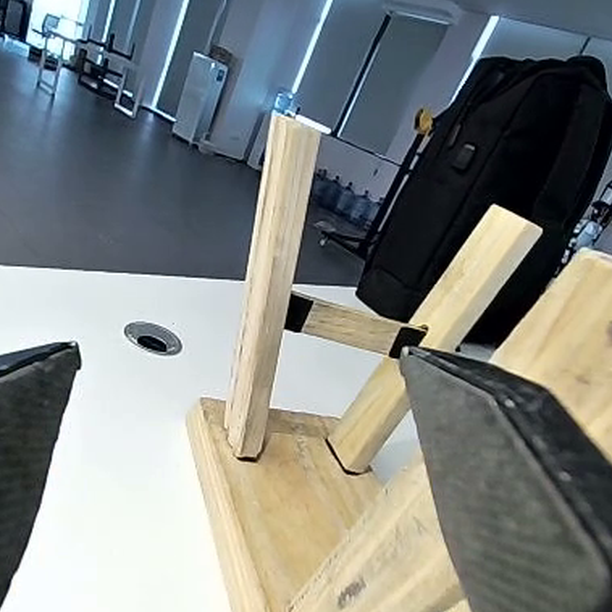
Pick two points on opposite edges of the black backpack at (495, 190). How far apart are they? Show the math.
Actual size ≈ 26.1 cm
Edges: (420, 153), (573, 228)
Size in the image = sqrt((573 - 420)^2 + (228 - 153)^2) = 170 px
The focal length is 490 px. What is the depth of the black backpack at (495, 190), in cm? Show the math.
Depth = focal length * actual size / size in the image = 490 * 26.1 / 170 = 75.2 cm
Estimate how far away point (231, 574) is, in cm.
26.1
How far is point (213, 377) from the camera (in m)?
0.461
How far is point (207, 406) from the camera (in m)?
0.364
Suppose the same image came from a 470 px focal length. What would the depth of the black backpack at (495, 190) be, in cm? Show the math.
Depth = focal length * actual size / size in the image = 470 * 26.1 / 170 = 72.2 cm
